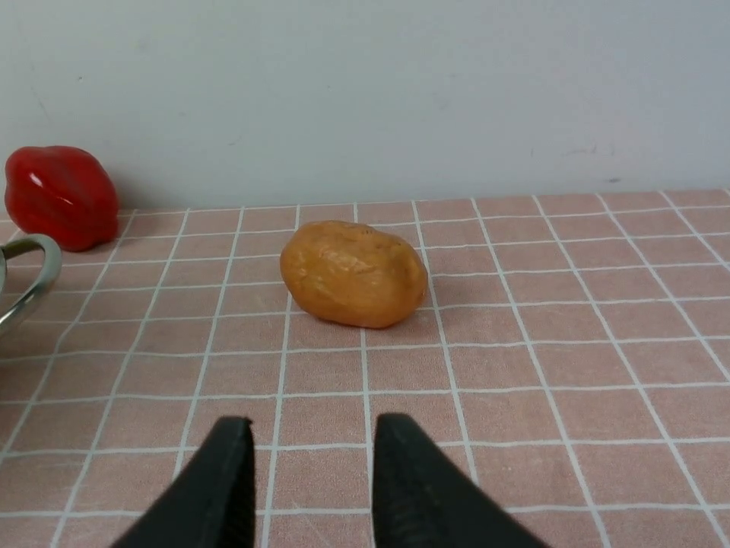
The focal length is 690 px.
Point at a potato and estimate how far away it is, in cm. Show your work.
Location: (353, 271)
Edges: (279, 264), (426, 284)
Apparent span = sqrt((426 - 279)^2 + (284 - 264)^2) = 148 px
Physical span ≈ 8.9 cm
Depth = focal length * physical span / apparent span = 690 * 8.9 / 148 = 41.5 cm
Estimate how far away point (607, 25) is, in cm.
48.6
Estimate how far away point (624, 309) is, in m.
0.414
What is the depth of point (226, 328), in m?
0.433
